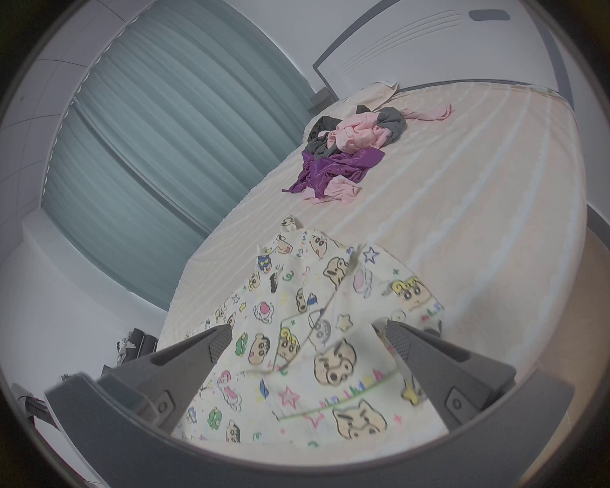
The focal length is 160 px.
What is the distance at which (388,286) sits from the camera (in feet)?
0.597

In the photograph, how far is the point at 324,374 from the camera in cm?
13.7

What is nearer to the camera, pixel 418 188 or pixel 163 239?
pixel 418 188

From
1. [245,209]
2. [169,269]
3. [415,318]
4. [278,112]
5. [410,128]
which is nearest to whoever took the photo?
[415,318]

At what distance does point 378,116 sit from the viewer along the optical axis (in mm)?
360

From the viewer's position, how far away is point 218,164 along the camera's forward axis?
4.267ft

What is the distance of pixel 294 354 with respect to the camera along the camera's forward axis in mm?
203

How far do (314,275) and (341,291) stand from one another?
50mm

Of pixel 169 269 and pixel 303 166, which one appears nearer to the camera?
pixel 303 166

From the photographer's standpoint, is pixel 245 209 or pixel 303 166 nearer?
pixel 303 166

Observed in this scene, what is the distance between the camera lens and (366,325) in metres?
0.148

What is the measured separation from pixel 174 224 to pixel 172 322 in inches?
45.58

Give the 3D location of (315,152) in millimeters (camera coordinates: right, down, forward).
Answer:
(34, -301, 502)

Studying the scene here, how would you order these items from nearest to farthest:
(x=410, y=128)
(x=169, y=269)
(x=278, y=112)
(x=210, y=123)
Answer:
(x=410, y=128)
(x=210, y=123)
(x=278, y=112)
(x=169, y=269)

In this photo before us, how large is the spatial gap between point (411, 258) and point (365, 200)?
0.164m

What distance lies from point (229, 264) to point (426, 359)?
599 mm

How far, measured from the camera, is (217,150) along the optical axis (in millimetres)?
1240

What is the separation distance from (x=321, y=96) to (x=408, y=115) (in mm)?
1169

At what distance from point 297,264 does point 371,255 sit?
0.470 ft

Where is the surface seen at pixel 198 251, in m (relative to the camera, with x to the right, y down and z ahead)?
(-0.899, 0.065, 1.240)

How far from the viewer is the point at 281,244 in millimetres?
338

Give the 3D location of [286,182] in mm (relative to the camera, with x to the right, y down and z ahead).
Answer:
(-83, -278, 723)

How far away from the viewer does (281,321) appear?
0.802ft
